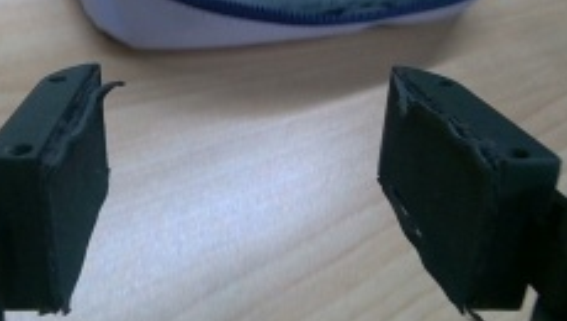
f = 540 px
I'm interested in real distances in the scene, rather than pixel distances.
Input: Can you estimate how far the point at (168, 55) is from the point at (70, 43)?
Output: 4.1cm
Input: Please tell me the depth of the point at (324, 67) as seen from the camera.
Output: 24.9cm
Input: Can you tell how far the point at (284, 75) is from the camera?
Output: 23.9cm
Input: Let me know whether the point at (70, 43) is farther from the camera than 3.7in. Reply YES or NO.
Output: YES
